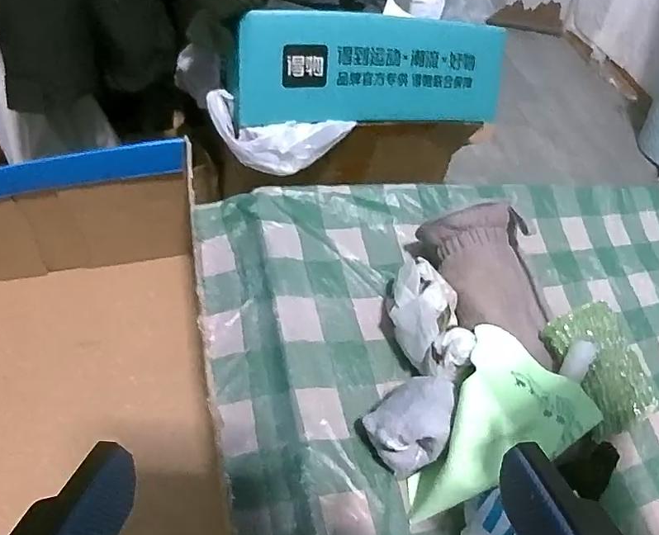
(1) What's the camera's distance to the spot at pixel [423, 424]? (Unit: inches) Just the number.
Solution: 10
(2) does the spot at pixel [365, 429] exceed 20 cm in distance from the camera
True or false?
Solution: True
